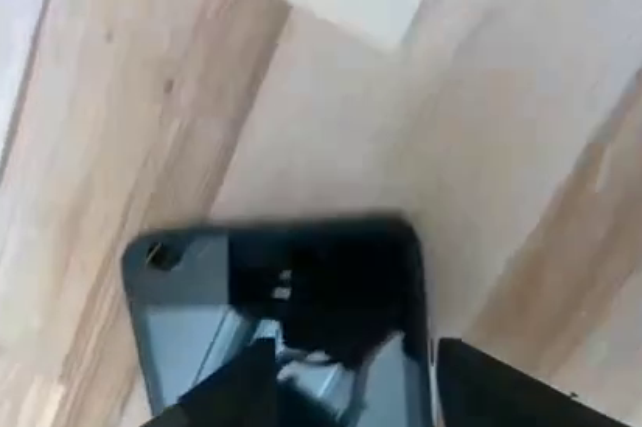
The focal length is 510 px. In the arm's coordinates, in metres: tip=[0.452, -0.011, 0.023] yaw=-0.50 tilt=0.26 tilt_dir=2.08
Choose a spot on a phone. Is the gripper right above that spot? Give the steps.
Phone: at (310, 286)
Where the gripper would land: (368, 350)
Gap right in the image ≈ -0.014 m
Gap up in the image ≈ 0.015 m
Image right, in the arm's axes = (cos(yaw), sin(yaw)) = (cos(-0.50), sin(-0.50)) = (0.878, -0.479)
Image up, in the arm's axes = (-sin(yaw), cos(yaw)) = (0.479, 0.878)
Move = gap right × image right + gap up × image up = -0.014 × (0.878, -0.479) + 0.015 × (0.479, 0.878) = (-0.005, 0.020) m
Target = tip + move = (0.452, -0.011) + (-0.005, 0.020) = (0.447, 0.009) m
Length of the move = √((-0.005)² + 0.020²) = 0.021 m
Lined up (within 0.02 m)? 0.021 ≥ 0.02, so no
